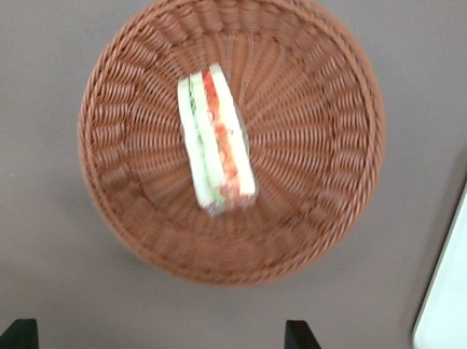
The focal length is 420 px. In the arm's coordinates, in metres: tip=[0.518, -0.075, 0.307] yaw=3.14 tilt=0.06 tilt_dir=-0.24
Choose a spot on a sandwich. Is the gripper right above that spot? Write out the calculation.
Sandwich: at (217, 138)
Where the gripper would land: (199, 198)
Gap right in the image ≈ 0.020 m
Gap up in the image ≈ 0.068 m
Image right, in the arm's axes = (cos(yaw), sin(yaw)) = (cos(3.14), sin(3.14)) = (-1.000, 0.002)
Image up, in the arm's axes = (-sin(yaw), cos(yaw)) = (-0.002, -1.000)
Move = gap right * image right + gap up * image up = 0.020 * (-1.000, 0.002) + 0.068 * (-0.002, -1.000) = (-0.020, -0.068) m
Target = tip + move = (0.518, -0.075) + (-0.020, -0.068) = (0.498, -0.143) m
Distance to move = sqrt((-0.020)^2 + (-0.068)^2) = 0.071 m
Lined up (within 0.02 m)? 0.071 >= 0.02, so no
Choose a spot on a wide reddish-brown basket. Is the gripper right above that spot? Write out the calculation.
Wide reddish-brown basket: at (312, 89)
Where the gripper would land: (199, 198)
Gap right in the image ≈ 0.116 m
Gap up in the image ≈ 0.114 m
Image right, in the arm's axes = (cos(yaw), sin(yaw)) = (cos(3.14), sin(3.14)) = (-1.000, 0.002)
Image up, in the arm's axes = (-sin(yaw), cos(yaw)) = (-0.002, -1.000)
Move = gap right * image right + gap up * image up = 0.116 * (-1.000, 0.002) + 0.114 * (-0.002, -1.000) = (-0.116, -0.114) m
Target = tip + move = (0.518, -0.075) + (-0.116, -0.114) = (0.402, -0.189) m
Distance to move = sqrt((-0.116)^2 + (-0.114)^2) = 0.163 m
Lined up (within 0.02 m)? 0.163 >= 0.02, so no
